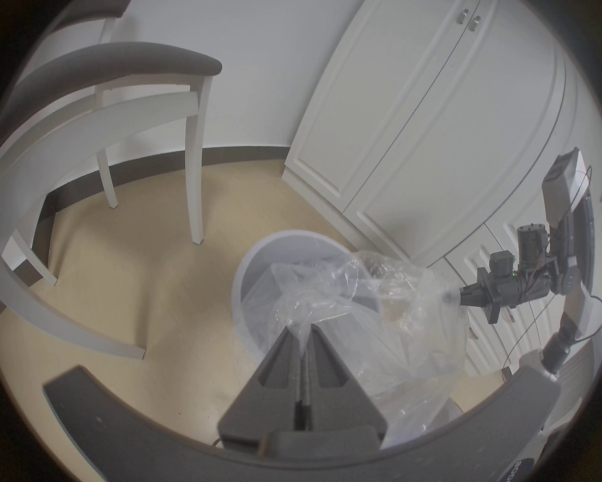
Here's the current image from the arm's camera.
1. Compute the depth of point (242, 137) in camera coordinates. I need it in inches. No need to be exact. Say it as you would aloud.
twenty-eight inches
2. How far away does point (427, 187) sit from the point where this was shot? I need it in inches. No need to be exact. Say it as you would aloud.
seventeen inches
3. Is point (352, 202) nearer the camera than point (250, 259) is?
no
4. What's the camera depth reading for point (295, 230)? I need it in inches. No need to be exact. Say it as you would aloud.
eleven inches
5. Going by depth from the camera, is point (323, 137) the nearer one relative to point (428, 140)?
no
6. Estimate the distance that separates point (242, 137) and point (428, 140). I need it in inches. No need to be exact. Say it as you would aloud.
thirty-one inches
